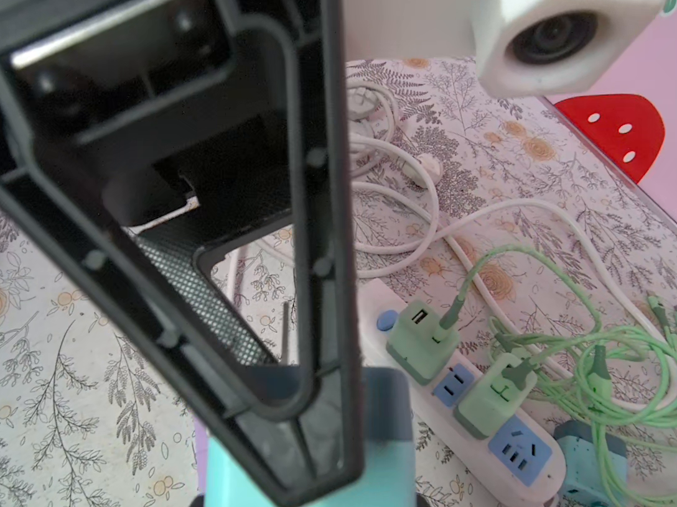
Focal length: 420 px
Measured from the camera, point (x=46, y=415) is 0.288 meters away.
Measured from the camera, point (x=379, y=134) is 0.526 meters away.
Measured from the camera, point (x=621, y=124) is 0.565 meters away.
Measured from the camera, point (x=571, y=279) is 0.428 meters away.
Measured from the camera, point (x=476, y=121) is 0.570 meters away.
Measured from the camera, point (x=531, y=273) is 0.427 meters away.
